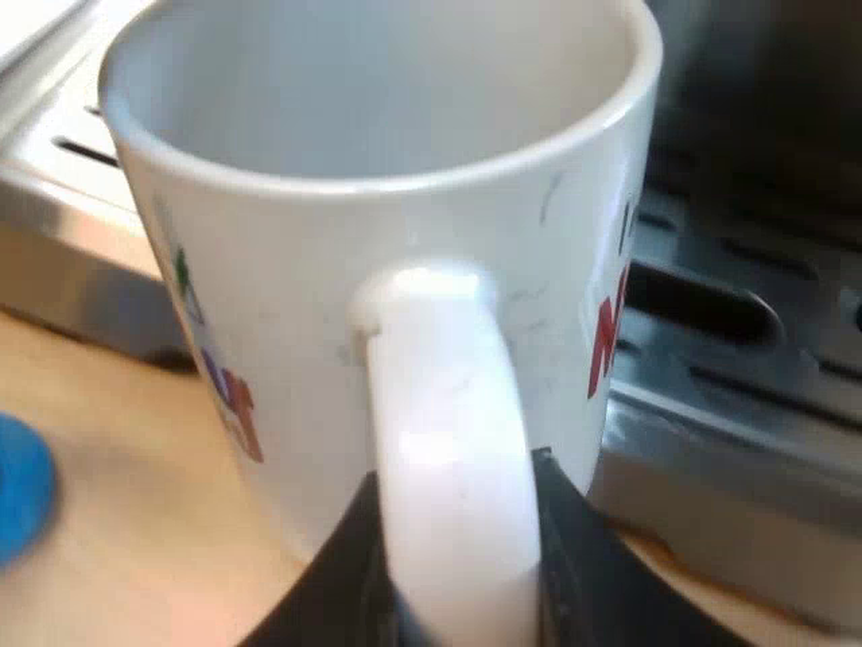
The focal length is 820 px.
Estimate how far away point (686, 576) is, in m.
0.24
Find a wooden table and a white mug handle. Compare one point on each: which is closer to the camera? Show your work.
Wooden table: pixel (121, 553), depth ≈ 23.4 cm
White mug handle: pixel (451, 458), depth ≈ 8.7 cm
Compare the depths: 8.7 < 23.4
Closer: white mug handle
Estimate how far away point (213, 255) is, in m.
0.11
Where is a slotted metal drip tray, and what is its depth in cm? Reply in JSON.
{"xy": [727, 351], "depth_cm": 22.2}
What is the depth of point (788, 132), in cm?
26.1
